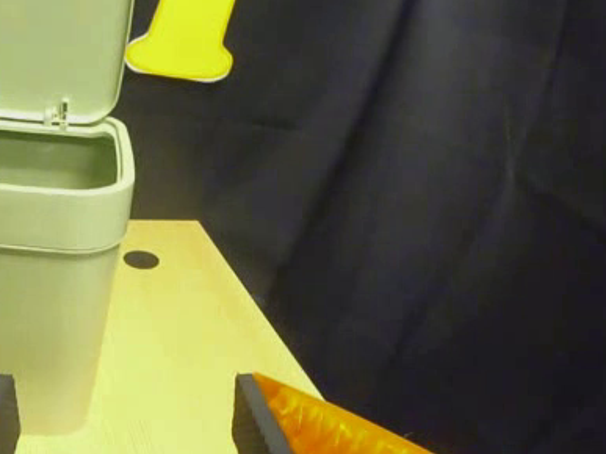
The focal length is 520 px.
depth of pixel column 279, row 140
81.0 centimetres
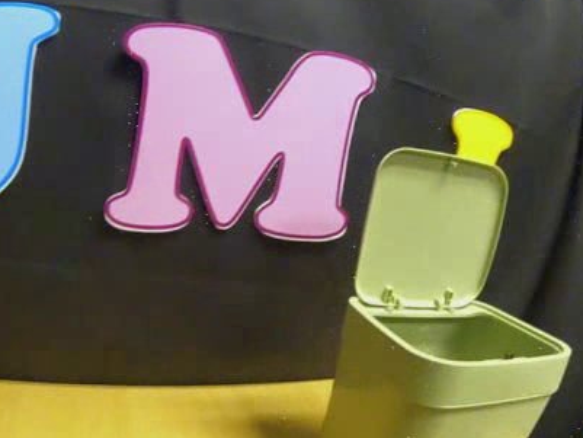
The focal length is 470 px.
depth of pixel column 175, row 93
54.8 centimetres
